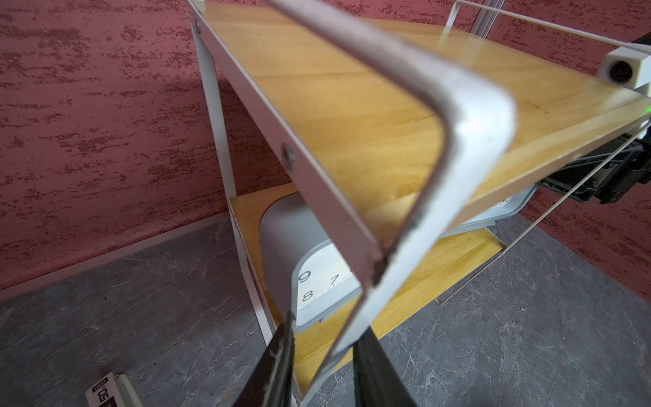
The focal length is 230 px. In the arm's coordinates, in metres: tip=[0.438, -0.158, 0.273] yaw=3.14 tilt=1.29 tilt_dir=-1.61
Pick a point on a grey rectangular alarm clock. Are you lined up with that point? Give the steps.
Grey rectangular alarm clock: at (313, 284)
Going straight down, the gripper lands at: (323, 331)
Error right in the picture ≈ -0.001 m
Error up in the picture ≈ 0.042 m
Picture right, in the arm's axes = (cos(yaw), sin(yaw)) = (cos(3.14), sin(3.14)) = (-1.000, 0.002)
Picture up, in the arm's axes = (-sin(yaw), cos(yaw)) = (-0.002, -1.000)
Move = error right × picture right + error up × picture up = -0.001 × (-1.000, 0.002) + 0.042 × (-0.002, -1.000) = (0.001, -0.042) m
New position = tip + move = (0.438, -0.158) + (0.001, -0.042) = (0.439, -0.200) m
Length of the move = √(0.001² + (-0.042)²) = 0.042 m
Lined up (within 0.02 m)? 0.042 ≥ 0.02, so no
